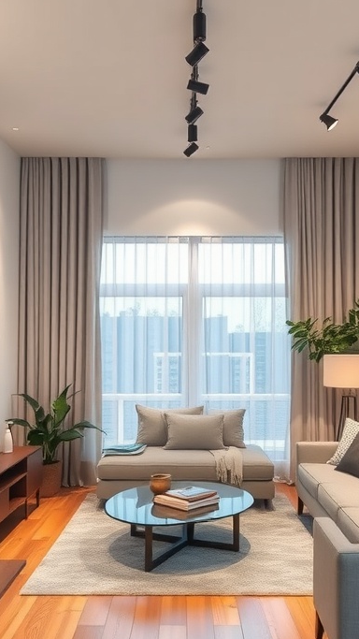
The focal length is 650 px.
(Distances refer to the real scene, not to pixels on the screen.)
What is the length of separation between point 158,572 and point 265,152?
3786 mm

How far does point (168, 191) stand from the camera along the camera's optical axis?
6.27 m

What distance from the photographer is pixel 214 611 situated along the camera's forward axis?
134 inches

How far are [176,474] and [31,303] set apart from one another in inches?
85.5

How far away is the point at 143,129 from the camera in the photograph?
5.31 m

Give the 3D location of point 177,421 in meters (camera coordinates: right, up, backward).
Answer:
(-0.02, -0.88, -5.64)

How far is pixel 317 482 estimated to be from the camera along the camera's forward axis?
440 cm

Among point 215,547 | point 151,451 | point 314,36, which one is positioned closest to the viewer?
point 314,36

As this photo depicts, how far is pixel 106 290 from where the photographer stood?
6.30 m

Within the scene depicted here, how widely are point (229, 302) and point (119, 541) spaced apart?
2.63m

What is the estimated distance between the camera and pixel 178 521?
12.6 ft

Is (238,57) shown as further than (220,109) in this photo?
No

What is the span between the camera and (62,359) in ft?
20.1

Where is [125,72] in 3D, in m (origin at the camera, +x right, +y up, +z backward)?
(-0.34, 1.57, -4.11)

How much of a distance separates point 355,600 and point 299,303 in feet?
12.7

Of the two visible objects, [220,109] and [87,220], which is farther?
[87,220]

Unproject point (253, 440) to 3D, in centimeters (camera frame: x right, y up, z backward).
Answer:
(71, -115, -623)

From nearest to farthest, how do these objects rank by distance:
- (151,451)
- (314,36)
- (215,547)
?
(314,36)
(215,547)
(151,451)

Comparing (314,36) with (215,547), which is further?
(215,547)

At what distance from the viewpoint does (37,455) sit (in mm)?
5534

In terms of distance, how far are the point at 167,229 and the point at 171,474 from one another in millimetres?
2363

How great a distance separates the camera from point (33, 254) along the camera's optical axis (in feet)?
20.2

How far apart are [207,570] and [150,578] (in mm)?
358
